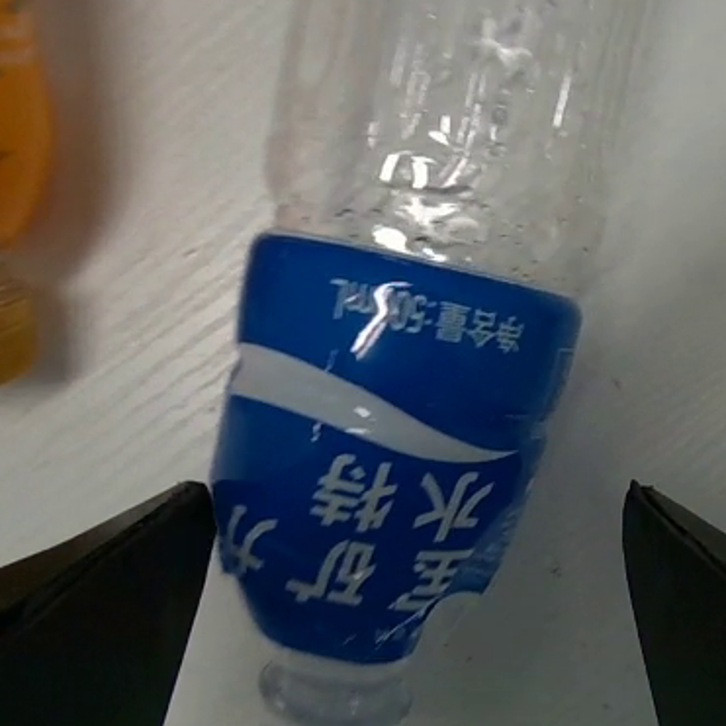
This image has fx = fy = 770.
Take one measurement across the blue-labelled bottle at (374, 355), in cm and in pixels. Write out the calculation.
Actual span ~ 5.4 cm
Opposite edges: (239, 328), (557, 393)
Span in the image = sqrt((557 - 239)**2 + (393 - 328)**2) = 325 px
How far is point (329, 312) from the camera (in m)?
0.118
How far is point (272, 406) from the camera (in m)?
0.121
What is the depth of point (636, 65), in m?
0.172
